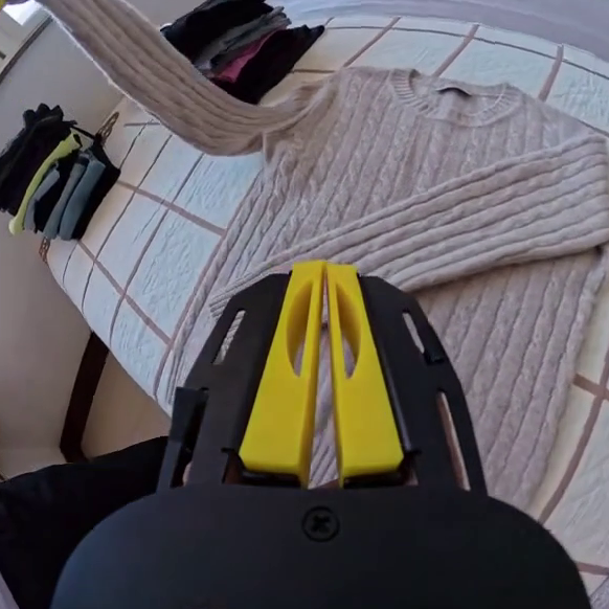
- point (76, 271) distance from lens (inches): 22
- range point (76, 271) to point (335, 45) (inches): 29
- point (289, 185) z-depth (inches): 14
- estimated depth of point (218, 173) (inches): 17
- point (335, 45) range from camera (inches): 17
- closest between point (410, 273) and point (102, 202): point (410, 273)
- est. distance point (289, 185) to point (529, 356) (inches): 13
